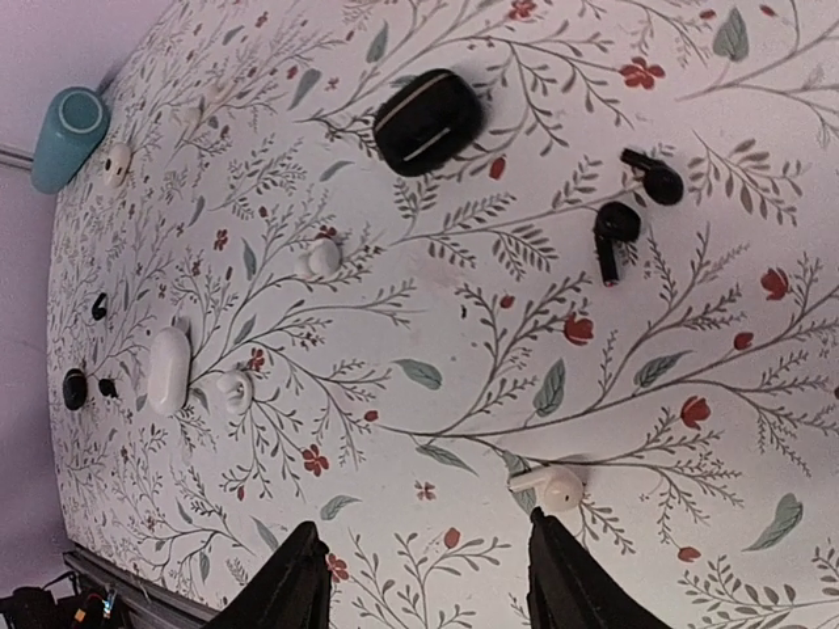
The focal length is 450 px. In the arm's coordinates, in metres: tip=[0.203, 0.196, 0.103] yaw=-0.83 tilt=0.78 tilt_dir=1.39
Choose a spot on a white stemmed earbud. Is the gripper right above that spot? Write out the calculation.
White stemmed earbud: pixel (551, 488)
Where the gripper would land: (534, 471)
Error right in the picture ≈ 0.008 m
Error up in the picture ≈ -0.005 m
Picture right, in the arm's axes = (cos(yaw), sin(yaw)) = (cos(-0.83), sin(-0.83)) = (0.675, -0.738)
Picture up, in the arm's axes = (-sin(yaw), cos(yaw)) = (0.738, 0.675)
Move = error right · picture right + error up · picture up = 0.008 · (0.675, -0.738) + (-0.005) · (0.738, 0.675) = (0.002, -0.009) m
Target = tip + move = (0.203, 0.196) + (0.002, -0.009) = (0.205, 0.187) m
Distance to move = √(0.002² + (-0.009)²) = 0.009 m
Lined up (within 0.02 m)? 0.009 < 0.02, so yes
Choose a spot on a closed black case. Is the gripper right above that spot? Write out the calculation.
Closed black case: pixel (426, 121)
Where the gripper would land: (534, 471)
Error right in the picture ≈ -0.033 m
Error up in the picture ≈ 0.149 m
Picture right, in the arm's axes = (cos(yaw), sin(yaw)) = (cos(-0.83), sin(-0.83)) = (0.675, -0.738)
Picture up, in the arm's axes = (-sin(yaw), cos(yaw)) = (0.738, 0.675)
Move = error right · picture right + error up · picture up = -0.033 · (0.675, -0.738) + 0.149 · (0.738, 0.675) = (0.088, 0.125) m
Target = tip + move = (0.203, 0.196) + (0.088, 0.125) = (0.291, 0.321) m
Distance to move = √(0.088² + 0.125²) = 0.153 m
Lined up (within 0.02 m)? 0.153 ≥ 0.02, so no
